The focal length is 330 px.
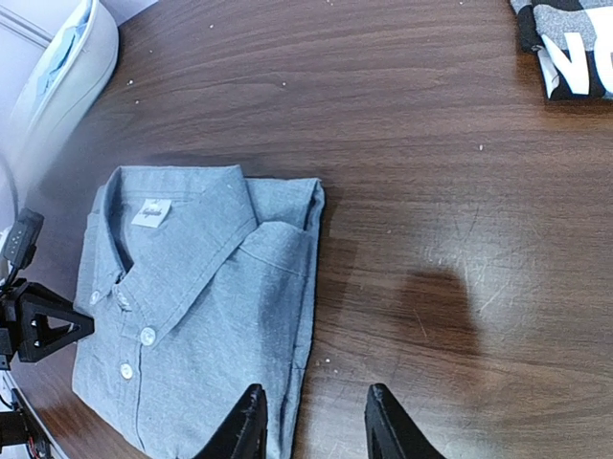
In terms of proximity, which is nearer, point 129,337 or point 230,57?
point 129,337

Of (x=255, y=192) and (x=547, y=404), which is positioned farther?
(x=255, y=192)

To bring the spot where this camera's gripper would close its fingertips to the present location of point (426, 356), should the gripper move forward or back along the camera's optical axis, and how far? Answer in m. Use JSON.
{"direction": "forward", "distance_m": 0.061}

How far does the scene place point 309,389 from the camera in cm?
17.6

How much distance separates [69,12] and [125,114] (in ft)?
1.344

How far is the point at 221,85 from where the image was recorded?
261 mm

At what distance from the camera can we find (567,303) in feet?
0.416

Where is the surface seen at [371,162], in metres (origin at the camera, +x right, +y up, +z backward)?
(0.035, 0.039, -0.188)

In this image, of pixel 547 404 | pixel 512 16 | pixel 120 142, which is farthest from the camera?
pixel 120 142

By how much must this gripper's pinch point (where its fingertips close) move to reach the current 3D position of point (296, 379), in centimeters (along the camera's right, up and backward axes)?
(-1.0, -3.3, -8.1)

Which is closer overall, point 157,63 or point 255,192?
point 255,192

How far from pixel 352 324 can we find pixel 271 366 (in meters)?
0.050

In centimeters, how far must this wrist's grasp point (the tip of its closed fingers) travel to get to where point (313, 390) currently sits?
9.3

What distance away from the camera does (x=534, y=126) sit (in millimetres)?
149

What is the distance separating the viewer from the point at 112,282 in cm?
21.9

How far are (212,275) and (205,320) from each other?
0.097ft

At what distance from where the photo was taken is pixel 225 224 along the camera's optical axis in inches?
7.25

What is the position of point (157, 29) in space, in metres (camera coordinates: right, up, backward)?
(-0.213, 0.275, -0.356)

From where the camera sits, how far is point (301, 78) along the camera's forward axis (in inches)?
8.81

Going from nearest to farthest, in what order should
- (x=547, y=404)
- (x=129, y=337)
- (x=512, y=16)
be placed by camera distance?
(x=547, y=404)
(x=512, y=16)
(x=129, y=337)

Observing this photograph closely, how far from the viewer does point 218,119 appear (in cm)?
25.2

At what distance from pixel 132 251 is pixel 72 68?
306 mm

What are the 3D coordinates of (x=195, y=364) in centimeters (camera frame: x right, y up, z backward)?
(-7.3, -8.7, -18.4)

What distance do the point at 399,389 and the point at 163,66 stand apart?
38.6cm

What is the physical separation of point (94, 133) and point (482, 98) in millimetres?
448

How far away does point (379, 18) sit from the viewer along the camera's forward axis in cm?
20.7

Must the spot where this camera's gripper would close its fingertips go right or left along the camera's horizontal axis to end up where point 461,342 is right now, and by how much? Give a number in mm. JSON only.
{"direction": "right", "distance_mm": 75}
